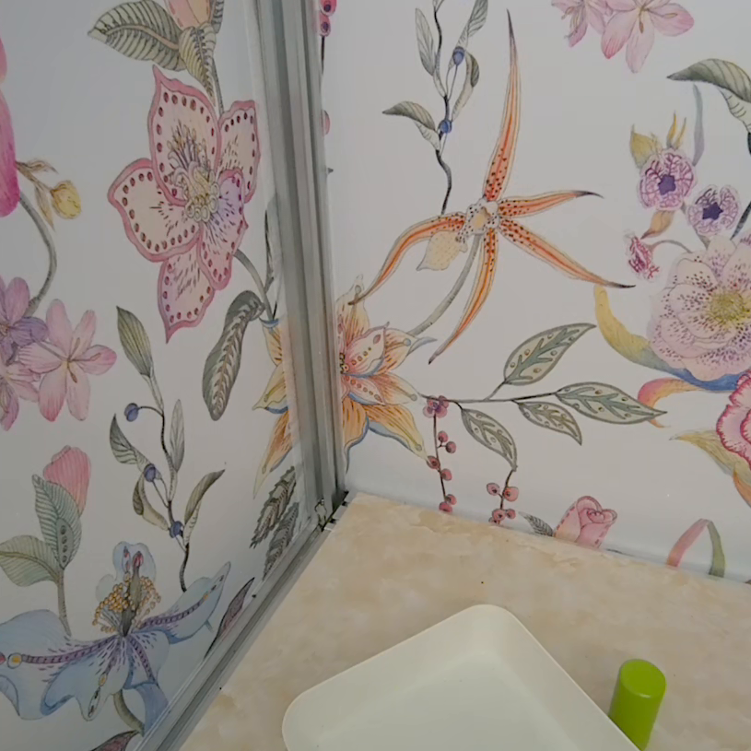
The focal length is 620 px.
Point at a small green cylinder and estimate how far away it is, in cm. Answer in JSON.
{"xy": [639, 692], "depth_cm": 39.8}
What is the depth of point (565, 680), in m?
0.43
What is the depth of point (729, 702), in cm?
46.1
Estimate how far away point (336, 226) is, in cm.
55.6
